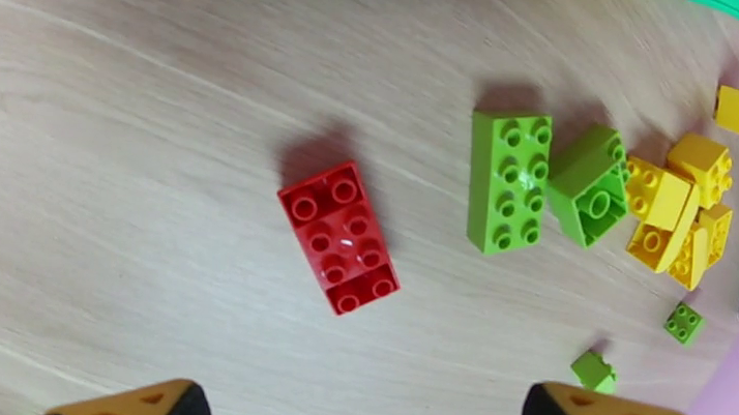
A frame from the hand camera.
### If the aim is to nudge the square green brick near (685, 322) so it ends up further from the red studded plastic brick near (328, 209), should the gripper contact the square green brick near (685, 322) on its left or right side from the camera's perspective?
left

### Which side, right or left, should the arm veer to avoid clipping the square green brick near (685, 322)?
left

